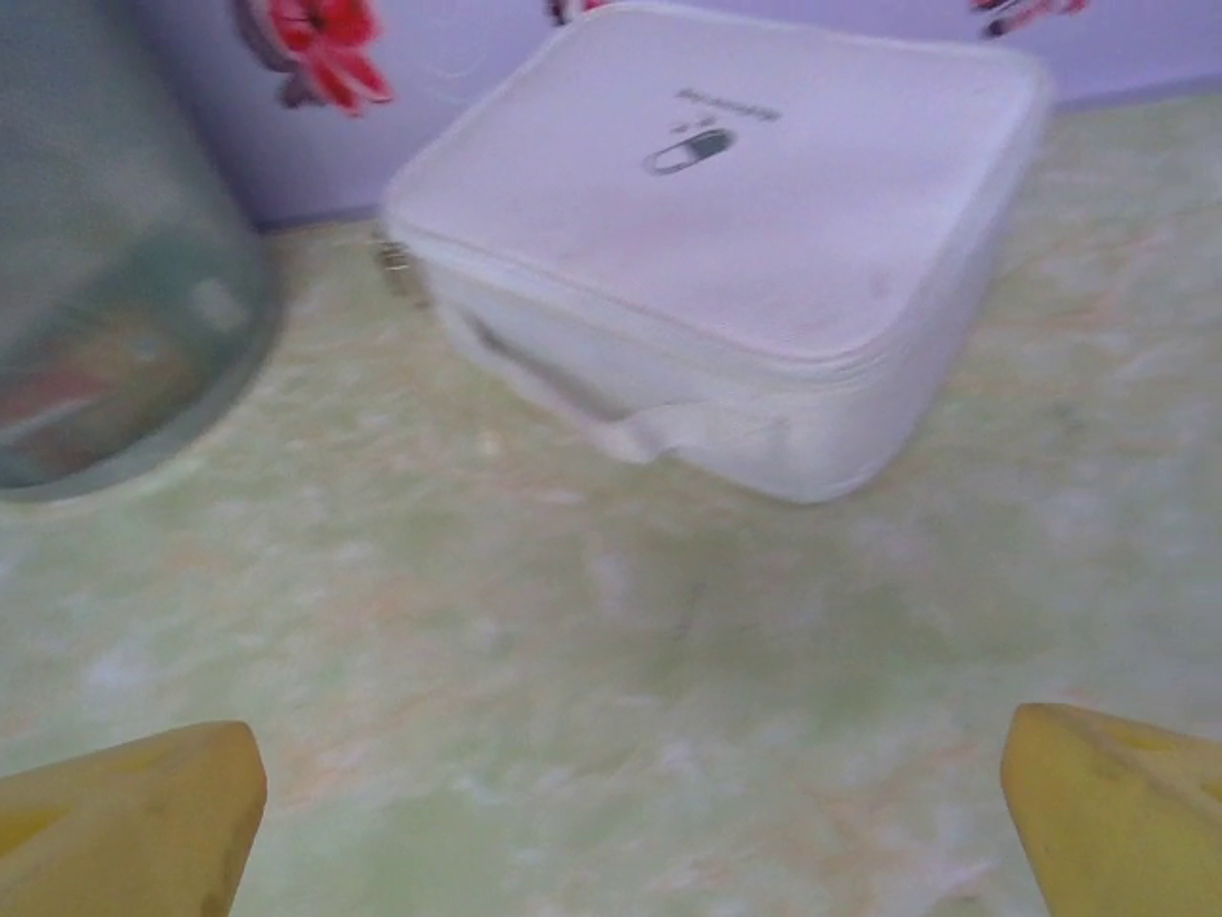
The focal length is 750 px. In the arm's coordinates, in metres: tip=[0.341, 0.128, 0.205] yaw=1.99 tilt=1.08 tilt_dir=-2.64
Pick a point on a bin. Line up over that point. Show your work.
Bin: pixel (105, 325)
Going straight down, the gripper lands at: (730, 911)
Offset right in the image ≈ -0.254 m
Offset up in the image ≈ 0.229 m
Image right, in the arm's axes = (cos(yaw), sin(yaw)) = (cos(1.99), sin(1.99)) = (-0.407, 0.913)
Image up, in the arm's axes = (-sin(yaw), cos(yaw)) = (-0.913, -0.407)
Move = offset right × image right + offset up × image up = -0.254 × (-0.407, 0.913) + 0.229 × (-0.913, -0.407) = (-0.106, -0.325) m
Goal = tip + move = (0.341, 0.128) + (-0.106, -0.325) = (0.235, -0.197) m
Distance to move = √((-0.106)² + (-0.325)²) = 0.342 m
Lined up before the move (within 0.02 m)? 0.342 ≥ 0.02, so no
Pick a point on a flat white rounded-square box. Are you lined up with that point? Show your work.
Flat white rounded-square box: pixel (745, 249)
Going straight down, the gripper lands at: (730, 911)
Offset right in the image ≈ 0.035 m
Offset up in the image ≈ 0.209 m
Image right, in the arm's axes = (cos(yaw), sin(yaw)) = (cos(1.99), sin(1.99)) = (-0.407, 0.913)
Image up, in the arm's axes = (-sin(yaw), cos(yaw)) = (-0.913, -0.407)
Move = offset right × image right + offset up × image up = 0.035 × (-0.407, 0.913) + 0.209 × (-0.913, -0.407) = (-0.205, -0.053) m
Goal = tip + move = (0.341, 0.128) + (-0.205, -0.053) = (0.136, 0.075) m
Distance to move = √((-0.205)² + (-0.053)²) = 0.212 m
Lined up (within 0.02 m)? 0.212 ≥ 0.02, so no
